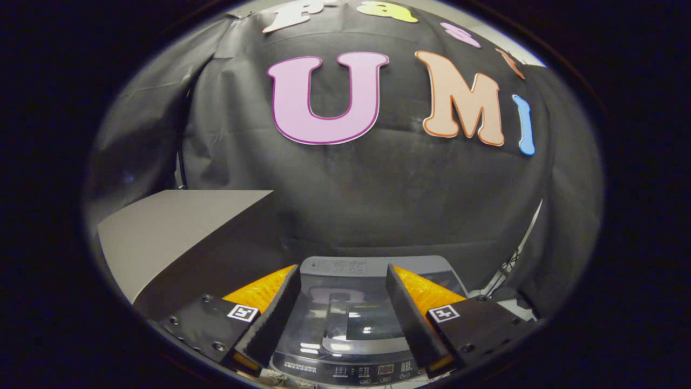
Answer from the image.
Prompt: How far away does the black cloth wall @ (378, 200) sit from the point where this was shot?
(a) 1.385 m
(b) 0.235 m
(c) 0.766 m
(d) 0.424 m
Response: (d) 0.424 m

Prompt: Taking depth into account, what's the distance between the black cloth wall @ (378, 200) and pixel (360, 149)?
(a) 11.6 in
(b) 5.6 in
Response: (b) 5.6 in

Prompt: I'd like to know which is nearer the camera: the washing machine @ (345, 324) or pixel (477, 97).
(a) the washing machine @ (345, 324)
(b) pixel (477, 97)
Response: (a) the washing machine @ (345, 324)

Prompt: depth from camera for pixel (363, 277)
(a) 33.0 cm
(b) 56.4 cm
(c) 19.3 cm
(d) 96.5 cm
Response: (a) 33.0 cm

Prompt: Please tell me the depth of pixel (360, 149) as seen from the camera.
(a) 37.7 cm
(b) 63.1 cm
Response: (a) 37.7 cm

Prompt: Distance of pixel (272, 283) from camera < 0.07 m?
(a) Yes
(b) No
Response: (b) No

